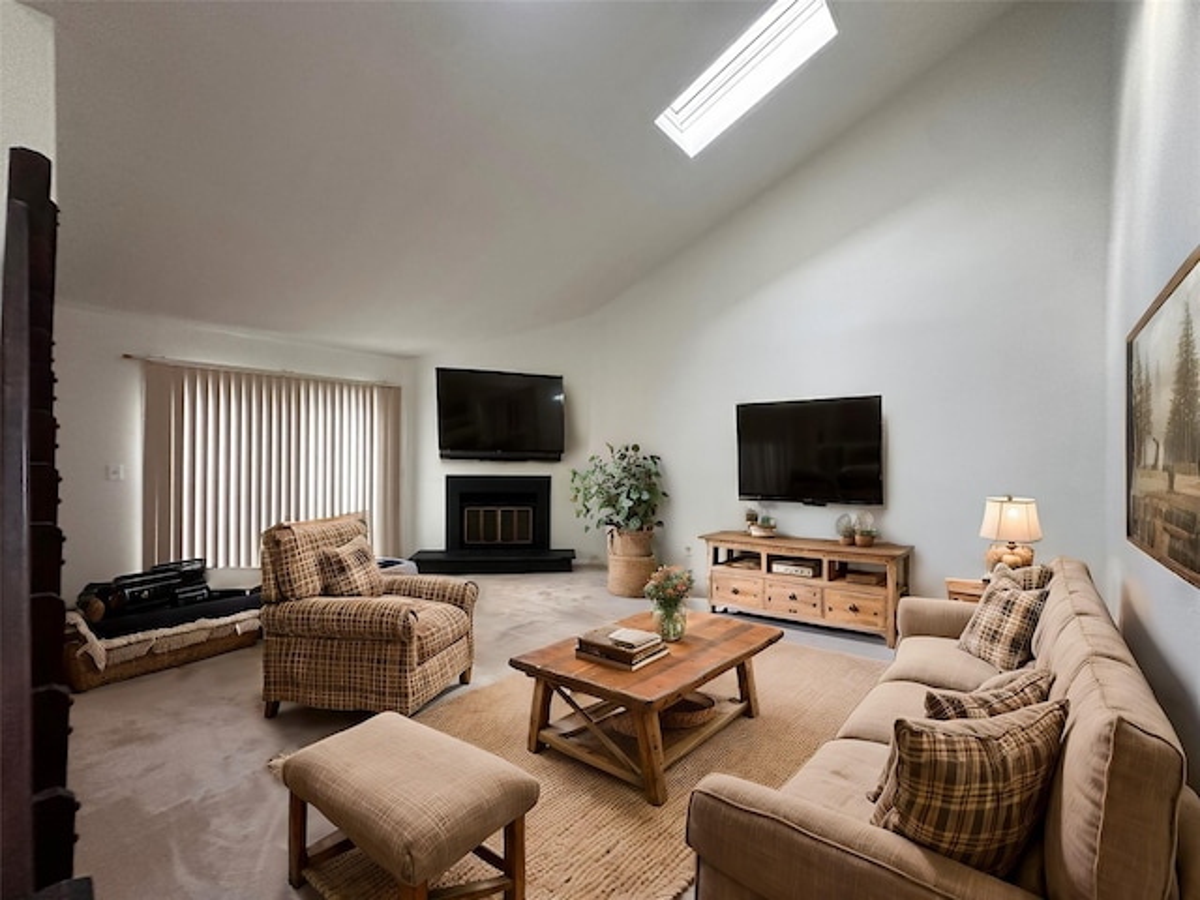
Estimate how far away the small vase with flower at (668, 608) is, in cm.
274.2
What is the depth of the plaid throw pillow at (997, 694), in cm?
135.7
